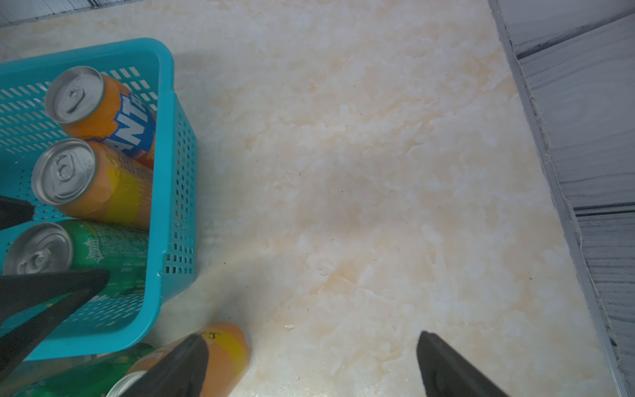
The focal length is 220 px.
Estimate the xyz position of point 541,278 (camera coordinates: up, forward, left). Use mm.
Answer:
(-67, 235, -243)

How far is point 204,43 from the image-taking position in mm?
342

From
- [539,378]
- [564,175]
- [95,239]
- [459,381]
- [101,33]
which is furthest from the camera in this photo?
[101,33]

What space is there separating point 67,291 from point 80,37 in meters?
0.460

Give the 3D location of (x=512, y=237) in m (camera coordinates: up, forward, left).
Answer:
(-0.028, 0.246, -0.221)

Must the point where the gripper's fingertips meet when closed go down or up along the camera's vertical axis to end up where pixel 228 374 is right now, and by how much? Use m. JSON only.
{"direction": "down", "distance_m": 0.085}

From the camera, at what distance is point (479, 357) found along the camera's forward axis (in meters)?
0.226

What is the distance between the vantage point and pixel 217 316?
258 mm

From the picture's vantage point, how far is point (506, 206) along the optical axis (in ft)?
0.831

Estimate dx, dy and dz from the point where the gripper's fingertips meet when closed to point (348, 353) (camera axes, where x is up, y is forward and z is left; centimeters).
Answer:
(-9.2, 14.3, -3.7)

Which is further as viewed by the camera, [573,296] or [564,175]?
[564,175]

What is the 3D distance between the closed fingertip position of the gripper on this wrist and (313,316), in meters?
0.165

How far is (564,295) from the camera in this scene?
9.07 inches

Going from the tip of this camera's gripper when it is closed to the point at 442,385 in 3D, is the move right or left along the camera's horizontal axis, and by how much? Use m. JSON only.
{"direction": "right", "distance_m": 0.043}

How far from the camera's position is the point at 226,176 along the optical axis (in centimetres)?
29.1

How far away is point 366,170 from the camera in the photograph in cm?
27.6

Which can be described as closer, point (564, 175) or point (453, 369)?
point (453, 369)

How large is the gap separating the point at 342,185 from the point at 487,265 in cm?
17.9

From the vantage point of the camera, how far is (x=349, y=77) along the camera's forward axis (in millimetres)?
305

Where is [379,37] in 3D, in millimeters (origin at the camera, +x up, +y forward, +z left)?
(227, 314, -93)

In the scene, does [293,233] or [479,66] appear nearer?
[293,233]

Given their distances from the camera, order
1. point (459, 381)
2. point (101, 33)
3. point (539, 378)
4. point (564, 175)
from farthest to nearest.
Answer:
point (101, 33)
point (564, 175)
point (539, 378)
point (459, 381)

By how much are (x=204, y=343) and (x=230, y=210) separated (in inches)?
8.09

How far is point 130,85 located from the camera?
241 millimetres

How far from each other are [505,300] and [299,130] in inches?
11.68

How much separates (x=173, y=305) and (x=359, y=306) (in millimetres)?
219

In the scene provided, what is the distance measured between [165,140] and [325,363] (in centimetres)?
25.5
